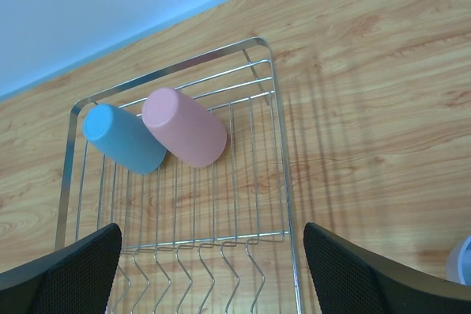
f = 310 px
approach-axis distance from the jaw tips to the pink cup at column 178, row 122:
198 mm
range to the blue cup at column 115, row 130 from gripper tips:
280 mm
distance from camera to the dish rack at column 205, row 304:
405 mm
